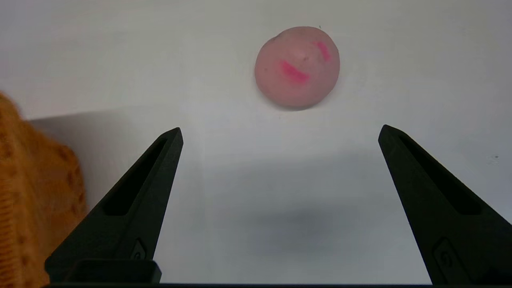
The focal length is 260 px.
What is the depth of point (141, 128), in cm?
23.5
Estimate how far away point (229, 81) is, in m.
0.23
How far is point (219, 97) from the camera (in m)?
0.23
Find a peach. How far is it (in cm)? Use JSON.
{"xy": [297, 66], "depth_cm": 18.9}
